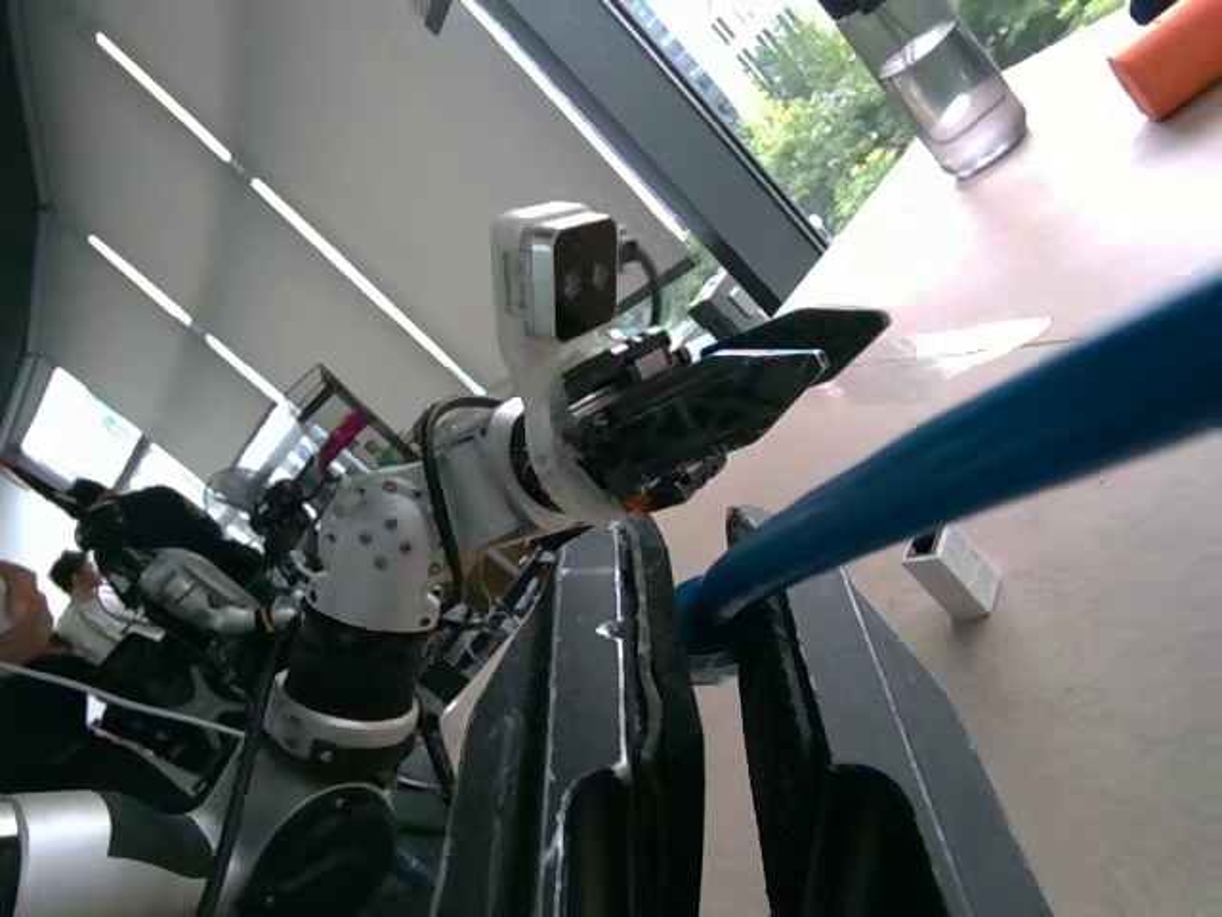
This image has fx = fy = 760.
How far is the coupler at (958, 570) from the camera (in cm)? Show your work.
Actual span ≈ 2.5 cm
Opposite edges: (932, 596), (981, 550)
Span in pixels = √((981 − 932)² + (596 − 550)²) = 67 px
Distance = focal length × actual span / span in pixels = 760 × 2.5 / 67 = 28.4 cm
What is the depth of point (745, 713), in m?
0.07
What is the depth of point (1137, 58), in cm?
42.3
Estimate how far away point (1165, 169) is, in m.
0.38
